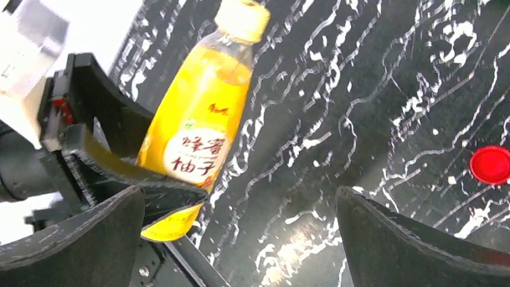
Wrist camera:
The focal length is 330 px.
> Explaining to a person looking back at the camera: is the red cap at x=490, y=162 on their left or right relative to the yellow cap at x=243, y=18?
left
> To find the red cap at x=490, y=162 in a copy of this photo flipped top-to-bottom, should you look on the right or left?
right
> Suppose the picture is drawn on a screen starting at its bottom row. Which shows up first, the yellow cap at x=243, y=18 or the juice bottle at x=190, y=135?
the juice bottle
